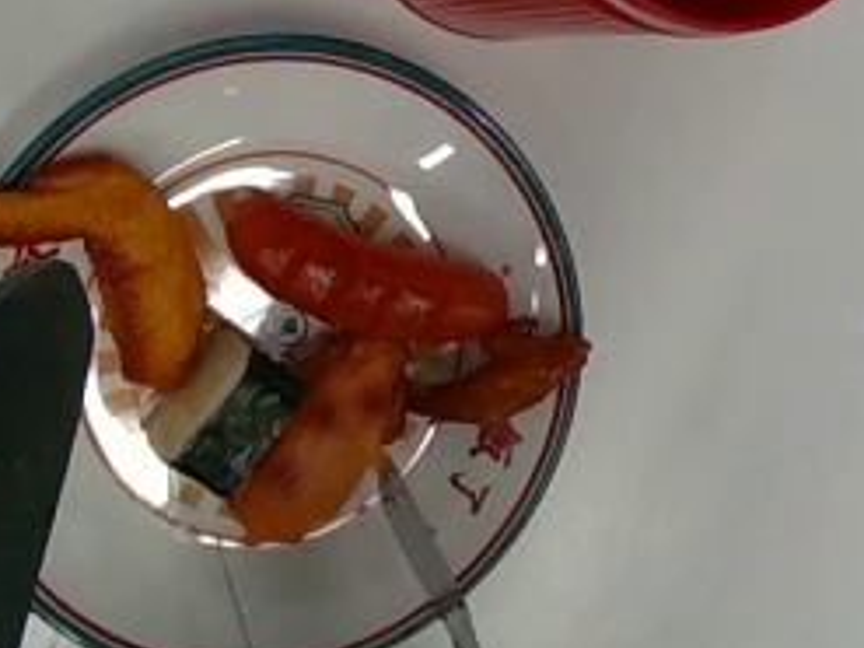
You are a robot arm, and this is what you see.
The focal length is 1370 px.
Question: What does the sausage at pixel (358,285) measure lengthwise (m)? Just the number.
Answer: 0.091

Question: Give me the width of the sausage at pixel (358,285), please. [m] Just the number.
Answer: 0.029

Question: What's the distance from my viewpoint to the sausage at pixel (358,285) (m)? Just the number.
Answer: 0.417

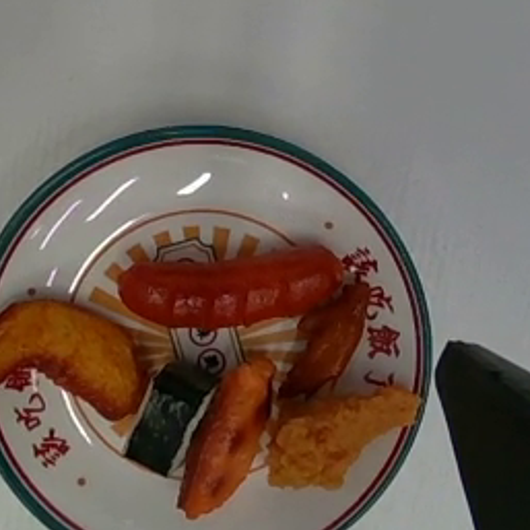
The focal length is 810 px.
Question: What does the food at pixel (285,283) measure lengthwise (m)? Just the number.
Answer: 0.093

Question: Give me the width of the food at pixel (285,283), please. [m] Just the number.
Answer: 0.028

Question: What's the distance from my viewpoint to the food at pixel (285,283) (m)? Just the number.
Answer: 0.334

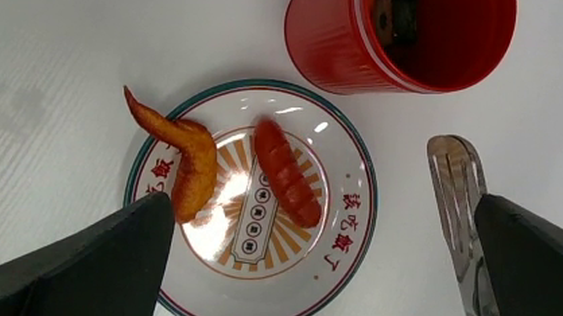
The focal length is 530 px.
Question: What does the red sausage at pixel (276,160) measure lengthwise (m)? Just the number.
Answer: 0.094

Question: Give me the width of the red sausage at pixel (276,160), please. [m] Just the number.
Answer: 0.025

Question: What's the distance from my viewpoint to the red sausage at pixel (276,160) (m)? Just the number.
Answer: 0.405

